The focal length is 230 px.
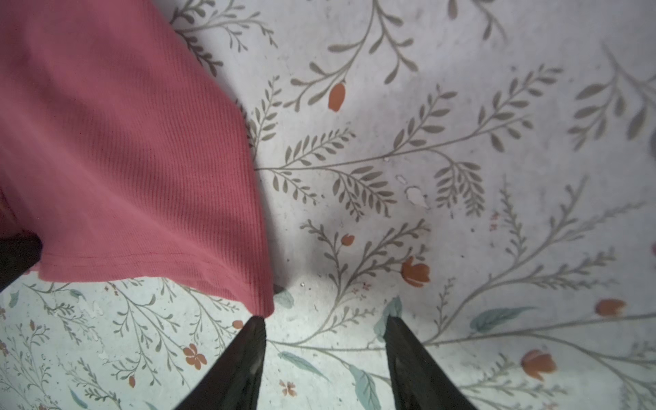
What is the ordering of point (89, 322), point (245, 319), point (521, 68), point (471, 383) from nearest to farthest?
point (521, 68) < point (471, 383) < point (245, 319) < point (89, 322)

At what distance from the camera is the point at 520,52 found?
8.0 centimetres

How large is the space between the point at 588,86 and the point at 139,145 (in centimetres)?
18.8

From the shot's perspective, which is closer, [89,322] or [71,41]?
[71,41]

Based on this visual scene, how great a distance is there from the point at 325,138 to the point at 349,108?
0.052ft

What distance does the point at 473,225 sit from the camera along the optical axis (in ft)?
0.301

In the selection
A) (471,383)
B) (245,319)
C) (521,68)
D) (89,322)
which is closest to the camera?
(521,68)

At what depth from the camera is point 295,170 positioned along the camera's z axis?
11.2 centimetres

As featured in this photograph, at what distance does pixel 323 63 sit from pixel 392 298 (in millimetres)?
104

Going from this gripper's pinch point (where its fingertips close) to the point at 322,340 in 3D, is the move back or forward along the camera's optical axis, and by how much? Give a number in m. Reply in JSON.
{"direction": "forward", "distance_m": 0.027}

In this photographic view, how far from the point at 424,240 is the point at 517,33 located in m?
0.076

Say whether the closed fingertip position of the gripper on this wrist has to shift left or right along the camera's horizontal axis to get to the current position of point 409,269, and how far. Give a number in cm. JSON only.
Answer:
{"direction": "right", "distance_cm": 3.8}

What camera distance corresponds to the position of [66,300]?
0.630 ft

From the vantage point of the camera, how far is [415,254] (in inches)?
3.94

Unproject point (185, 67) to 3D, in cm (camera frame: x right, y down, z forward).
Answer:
(-6.8, -6.0, 11.1)

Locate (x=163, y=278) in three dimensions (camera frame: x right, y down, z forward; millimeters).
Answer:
(-107, 49, 151)

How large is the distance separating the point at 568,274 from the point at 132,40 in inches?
8.40

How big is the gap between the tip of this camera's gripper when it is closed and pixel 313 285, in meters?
0.026

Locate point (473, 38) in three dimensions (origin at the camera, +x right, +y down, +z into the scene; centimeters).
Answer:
(5.4, -5.5, 8.3)

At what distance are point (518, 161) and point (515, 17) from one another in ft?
0.152

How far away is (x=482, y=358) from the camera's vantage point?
0.098 metres

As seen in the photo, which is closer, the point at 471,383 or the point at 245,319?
the point at 471,383

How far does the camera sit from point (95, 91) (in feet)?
0.392

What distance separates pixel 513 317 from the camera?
0.092 meters

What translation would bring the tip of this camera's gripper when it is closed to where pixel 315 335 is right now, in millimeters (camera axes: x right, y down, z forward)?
(-4, 17, 28)

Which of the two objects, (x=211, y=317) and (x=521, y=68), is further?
(x=211, y=317)

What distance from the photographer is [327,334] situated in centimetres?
12.0
